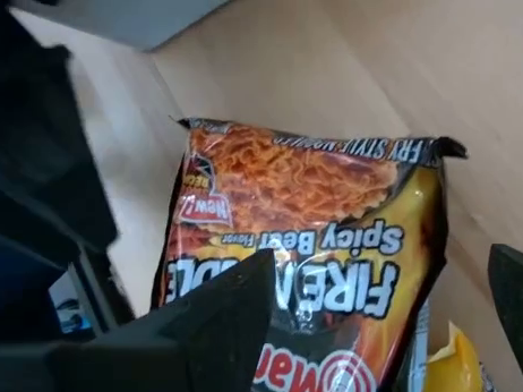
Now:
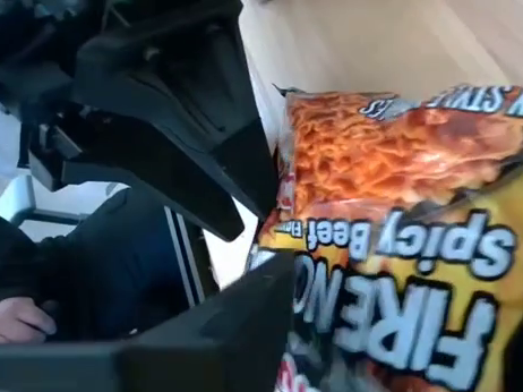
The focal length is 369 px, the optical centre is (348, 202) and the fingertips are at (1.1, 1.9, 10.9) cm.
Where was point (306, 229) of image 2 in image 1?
[258, 239]
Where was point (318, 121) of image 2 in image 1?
[240, 153]
